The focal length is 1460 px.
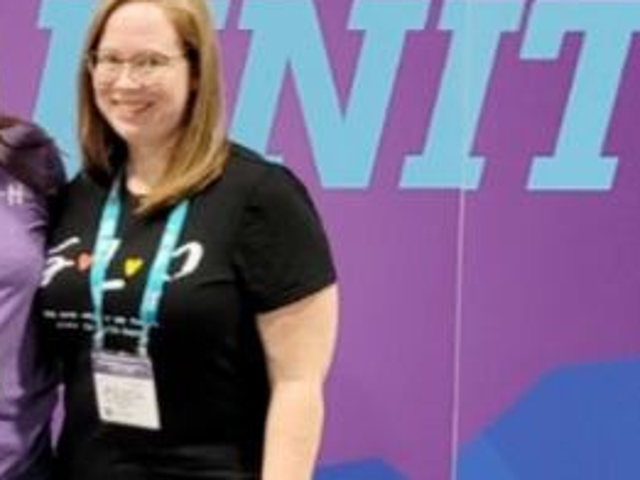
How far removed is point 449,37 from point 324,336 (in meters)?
0.71

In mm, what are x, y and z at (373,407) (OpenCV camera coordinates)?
(83, 272, 2435)

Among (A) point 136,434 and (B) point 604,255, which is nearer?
(A) point 136,434

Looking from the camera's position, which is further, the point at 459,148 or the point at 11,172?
the point at 459,148

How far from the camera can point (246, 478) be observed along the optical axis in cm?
186

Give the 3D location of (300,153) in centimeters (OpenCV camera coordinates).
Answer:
(-3, -14, 236)

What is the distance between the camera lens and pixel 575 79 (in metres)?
2.39

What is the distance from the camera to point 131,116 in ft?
5.82

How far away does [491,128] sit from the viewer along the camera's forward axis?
2.38m

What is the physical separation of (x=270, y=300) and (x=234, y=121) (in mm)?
606

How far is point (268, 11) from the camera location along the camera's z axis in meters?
2.32

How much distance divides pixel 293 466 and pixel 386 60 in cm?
78

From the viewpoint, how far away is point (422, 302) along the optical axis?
95.1 inches

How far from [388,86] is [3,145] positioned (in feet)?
2.33

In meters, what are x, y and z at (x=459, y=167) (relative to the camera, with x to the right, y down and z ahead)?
(0.22, -0.12, 2.39)

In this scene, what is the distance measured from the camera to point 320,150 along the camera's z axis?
2360 millimetres

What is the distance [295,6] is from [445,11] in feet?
0.77

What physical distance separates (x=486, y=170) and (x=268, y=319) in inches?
27.8

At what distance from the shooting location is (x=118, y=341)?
1.79 metres

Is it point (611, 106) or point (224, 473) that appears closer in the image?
point (224, 473)

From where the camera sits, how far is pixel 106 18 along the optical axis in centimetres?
177
